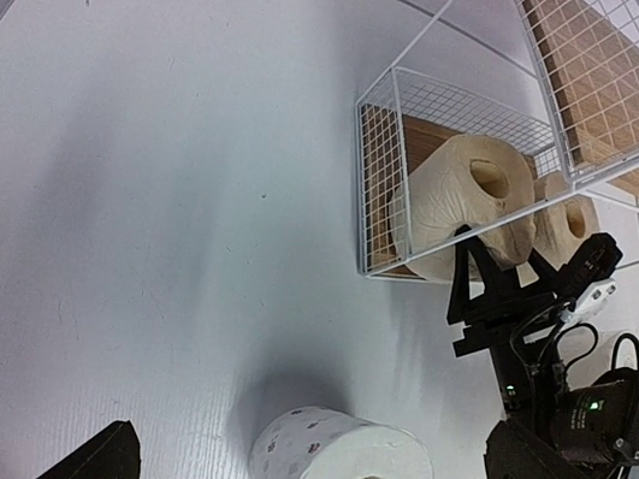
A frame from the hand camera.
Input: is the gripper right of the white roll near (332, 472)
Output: no
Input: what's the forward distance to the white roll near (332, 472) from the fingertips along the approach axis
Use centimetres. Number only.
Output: 8.3
